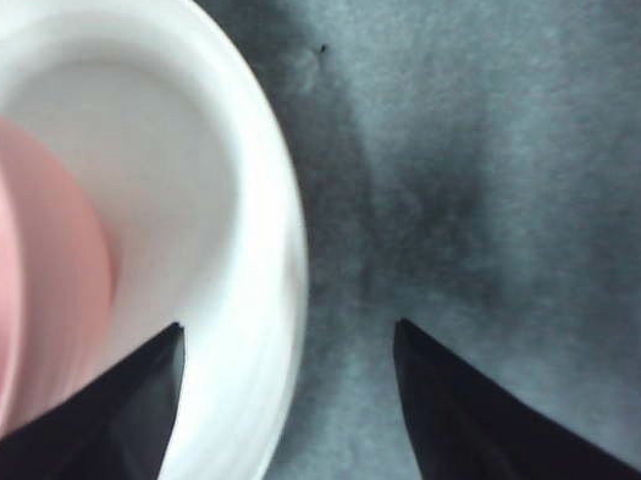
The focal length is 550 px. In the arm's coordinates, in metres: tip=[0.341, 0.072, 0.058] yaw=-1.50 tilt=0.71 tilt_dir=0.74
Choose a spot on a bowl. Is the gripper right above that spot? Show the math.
Bowl: at (1, 276)
Spot straight below the gripper: (342, 332)
Offset right in the picture ≈ -0.124 m
Offset up in the picture ≈ 0.016 m
Picture right, in the arm's axes = (cos(yaw), sin(yaw)) = (cos(-1.50), sin(-1.50)) = (0.071, -0.997)
Picture up, in the arm's axes = (-sin(yaw), cos(yaw)) = (0.997, 0.071)
Move = offset right · picture right + offset up · picture up = -0.124 · (0.071, -0.997) + 0.016 · (0.997, 0.071) = (0.007, 0.125) m
Target = tip + move = (0.341, 0.072) + (0.007, 0.125) = (0.348, 0.197) m
Length of the move = √(0.007² + 0.125²) = 0.125 m
Lined up (within 0.02 m)? 0.125 ≥ 0.02, so no
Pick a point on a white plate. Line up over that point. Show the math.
White plate: at (79, 47)
Spot straight below the gripper: (342, 332)
Offset right in the picture ≈ -0.091 m
Offset up in the picture ≈ 0.095 m
Picture right, in the arm's axes = (cos(yaw), sin(yaw)) = (cos(-1.50), sin(-1.50)) = (0.071, -0.997)
Picture up, in the arm's axes = (-sin(yaw), cos(yaw)) = (0.997, 0.071)
Move = offset right · picture right + offset up · picture up = -0.091 · (0.071, -0.997) + 0.095 · (0.997, 0.071) = (0.088, 0.097) m
Target = tip + move = (0.341, 0.072) + (0.088, 0.097) = (0.429, 0.169) m
Length of the move = √(0.088² + 0.097²) = 0.131 m
Lined up before the move (within 0.02 m)? 0.131 ≥ 0.02, so no
